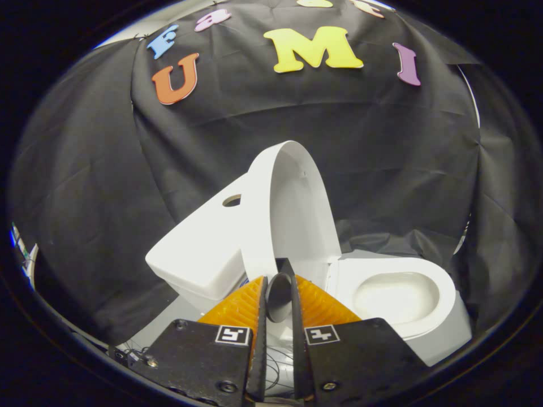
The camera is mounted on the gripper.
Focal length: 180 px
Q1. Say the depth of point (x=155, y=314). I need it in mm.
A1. It's 838 mm away.

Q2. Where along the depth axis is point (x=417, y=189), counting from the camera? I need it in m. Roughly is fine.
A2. About 0.79 m.

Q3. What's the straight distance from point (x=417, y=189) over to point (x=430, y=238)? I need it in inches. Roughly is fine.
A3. Approximately 16 in.

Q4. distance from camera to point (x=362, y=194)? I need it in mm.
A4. Roughly 930 mm.

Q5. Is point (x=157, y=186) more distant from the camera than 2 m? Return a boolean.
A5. False

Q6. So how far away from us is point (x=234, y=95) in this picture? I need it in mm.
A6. Its depth is about 702 mm.

